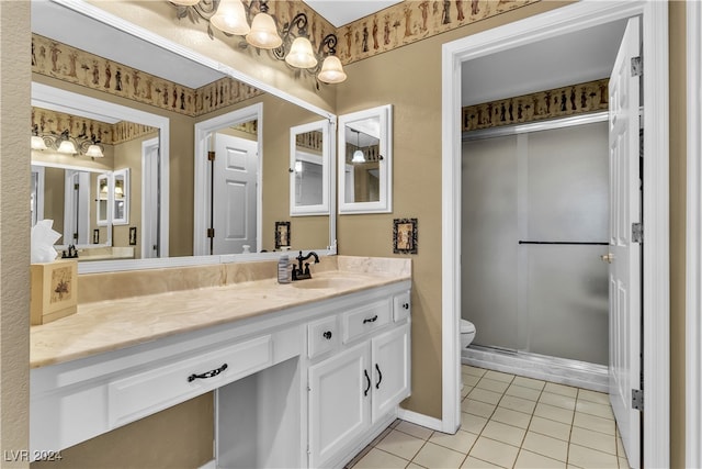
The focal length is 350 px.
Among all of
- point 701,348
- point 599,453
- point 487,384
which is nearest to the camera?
point 701,348

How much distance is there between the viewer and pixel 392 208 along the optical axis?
2.19m

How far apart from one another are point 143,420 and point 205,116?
135cm

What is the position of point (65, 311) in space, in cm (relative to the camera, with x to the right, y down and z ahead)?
(-87, 23, 107)

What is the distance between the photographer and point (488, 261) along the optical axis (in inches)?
131

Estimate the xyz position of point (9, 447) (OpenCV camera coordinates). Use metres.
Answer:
(-0.60, 0.37, 0.61)

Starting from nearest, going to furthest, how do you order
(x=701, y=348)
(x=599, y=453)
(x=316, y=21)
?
(x=701, y=348) → (x=599, y=453) → (x=316, y=21)

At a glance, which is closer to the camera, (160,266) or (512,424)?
(160,266)

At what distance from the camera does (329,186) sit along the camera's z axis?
7.91 feet

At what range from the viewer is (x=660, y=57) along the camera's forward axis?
4.69 ft

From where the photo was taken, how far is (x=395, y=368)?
198 centimetres

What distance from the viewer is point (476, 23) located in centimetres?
191

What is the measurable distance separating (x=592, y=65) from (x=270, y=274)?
9.23ft

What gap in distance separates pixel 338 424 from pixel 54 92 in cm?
169

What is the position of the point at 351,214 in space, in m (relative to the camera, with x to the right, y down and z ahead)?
(0.00, -0.13, 2.38)

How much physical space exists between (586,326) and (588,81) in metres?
2.02

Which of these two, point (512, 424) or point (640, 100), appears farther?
point (512, 424)

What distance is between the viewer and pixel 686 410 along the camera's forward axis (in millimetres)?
1262

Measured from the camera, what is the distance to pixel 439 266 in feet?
6.70

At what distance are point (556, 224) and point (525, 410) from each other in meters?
1.56

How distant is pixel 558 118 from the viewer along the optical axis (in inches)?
118

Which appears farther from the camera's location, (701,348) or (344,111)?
(344,111)

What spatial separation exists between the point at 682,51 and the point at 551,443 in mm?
1926
